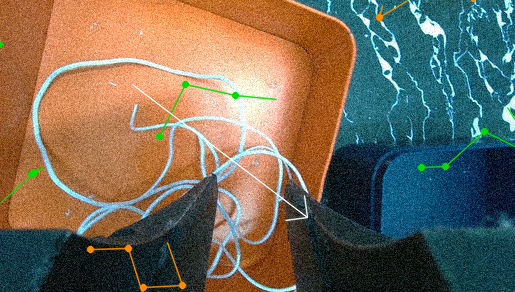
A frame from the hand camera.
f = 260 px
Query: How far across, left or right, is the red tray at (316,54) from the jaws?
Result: Right by 51 mm
